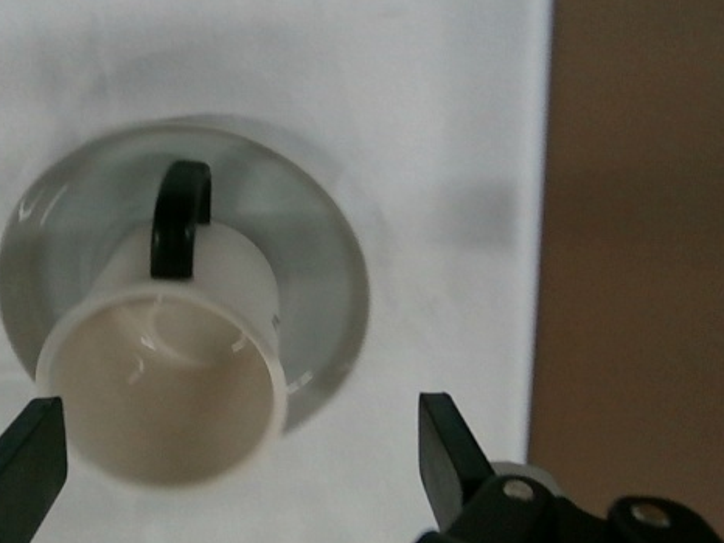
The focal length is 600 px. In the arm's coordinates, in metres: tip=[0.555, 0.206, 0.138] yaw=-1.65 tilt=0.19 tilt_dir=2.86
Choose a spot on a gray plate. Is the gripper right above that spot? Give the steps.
Gray plate: pixel (317, 262)
Spot straight below the gripper: (266, 232)
Offset right in the picture ≈ 0.024 m
Offset up in the picture ≈ -0.016 m
Picture right, in the arm's axes = (cos(yaw), sin(yaw)) = (cos(-1.65), sin(-1.65)) = (-0.079, -0.997)
Picture up, in the arm's axes = (-sin(yaw), cos(yaw)) = (0.997, -0.079)
Move = offset right × picture right + offset up × picture up = 0.024 × (-0.079, -0.997) + (-0.016) × (0.997, -0.079) = (-0.018, -0.023) m
New position = tip + move = (0.555, 0.206) + (-0.018, -0.023) = (0.537, 0.183) m
Length of the move = √((-0.018)² + (-0.023)²) = 0.029 m
Lined up (within 0.02 m)? 0.029 ≥ 0.02, so no
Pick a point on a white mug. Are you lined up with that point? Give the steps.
White mug: pixel (177, 379)
Spot straight below the gripper: (266, 232)
Offset right in the picture ≈ -0.046 m
Offset up in the picture ≈ -0.076 m
Picture right, in the arm's axes = (cos(yaw), sin(yaw)) = (cos(-1.65), sin(-1.65)) = (-0.079, -0.997)
Picture up, in the arm's axes = (-sin(yaw), cos(yaw)) = (0.997, -0.079)
Move = offset right × picture right + offset up × picture up = -0.046 × (-0.079, -0.997) + (-0.076) × (0.997, -0.079) = (-0.072, 0.052) m
New position = tip + move = (0.555, 0.206) + (-0.072, 0.052) = (0.483, 0.258) m
Length of the move = √((-0.072)² + 0.052²) = 0.089 m
Lined up (within 0.02 m)? 0.089 ≥ 0.02, so no
